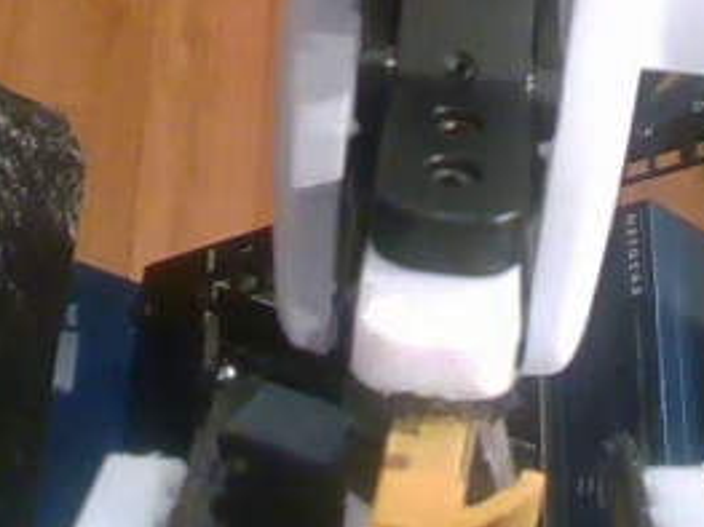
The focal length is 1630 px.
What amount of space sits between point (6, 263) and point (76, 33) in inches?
56.58

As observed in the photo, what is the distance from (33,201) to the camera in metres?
0.64

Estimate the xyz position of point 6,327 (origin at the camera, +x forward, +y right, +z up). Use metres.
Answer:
(0.616, -0.128, -0.023)

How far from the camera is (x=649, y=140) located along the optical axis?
2.001ft

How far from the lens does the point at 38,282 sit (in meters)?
0.63

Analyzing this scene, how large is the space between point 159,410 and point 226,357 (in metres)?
0.04

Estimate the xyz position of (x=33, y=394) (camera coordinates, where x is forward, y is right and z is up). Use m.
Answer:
(0.625, -0.119, -0.049)

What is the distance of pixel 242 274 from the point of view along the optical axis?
72.7 centimetres

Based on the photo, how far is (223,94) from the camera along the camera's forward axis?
2.21 m

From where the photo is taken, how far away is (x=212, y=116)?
218.5 cm

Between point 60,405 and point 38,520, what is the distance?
50 millimetres

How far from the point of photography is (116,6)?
2.08 m

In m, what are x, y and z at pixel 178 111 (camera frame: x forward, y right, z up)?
(2.132, -0.227, 0.199)

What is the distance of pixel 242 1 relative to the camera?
228.7cm

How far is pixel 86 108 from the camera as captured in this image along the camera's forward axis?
6.577 ft
